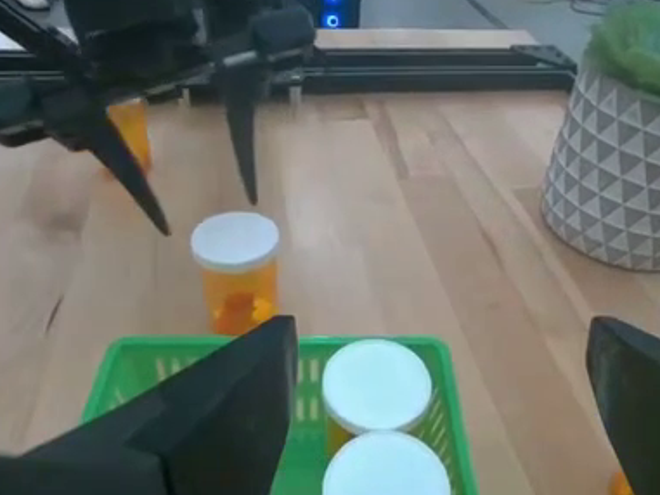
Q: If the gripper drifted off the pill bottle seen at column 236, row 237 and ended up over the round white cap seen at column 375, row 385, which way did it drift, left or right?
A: Right
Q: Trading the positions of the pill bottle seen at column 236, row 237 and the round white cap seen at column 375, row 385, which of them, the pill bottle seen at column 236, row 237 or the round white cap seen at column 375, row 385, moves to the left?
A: The round white cap
